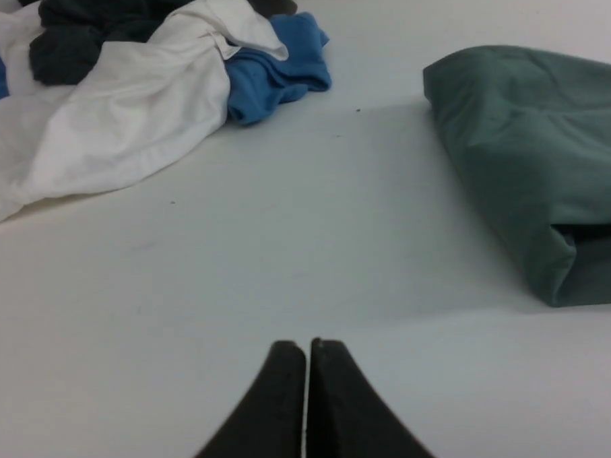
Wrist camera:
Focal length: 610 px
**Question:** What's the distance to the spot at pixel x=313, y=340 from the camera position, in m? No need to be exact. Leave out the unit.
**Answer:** 0.30

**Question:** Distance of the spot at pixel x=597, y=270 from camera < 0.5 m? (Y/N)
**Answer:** Y

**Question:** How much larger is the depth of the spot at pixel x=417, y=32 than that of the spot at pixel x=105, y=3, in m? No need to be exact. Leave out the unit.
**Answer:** 0.14

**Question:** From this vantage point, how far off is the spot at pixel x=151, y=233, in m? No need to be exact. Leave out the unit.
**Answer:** 0.40

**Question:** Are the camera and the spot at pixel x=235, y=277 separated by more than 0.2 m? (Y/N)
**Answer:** Y

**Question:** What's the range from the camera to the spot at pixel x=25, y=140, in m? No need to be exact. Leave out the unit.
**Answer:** 0.47

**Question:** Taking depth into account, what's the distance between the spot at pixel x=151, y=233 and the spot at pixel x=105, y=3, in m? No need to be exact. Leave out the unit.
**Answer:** 0.26

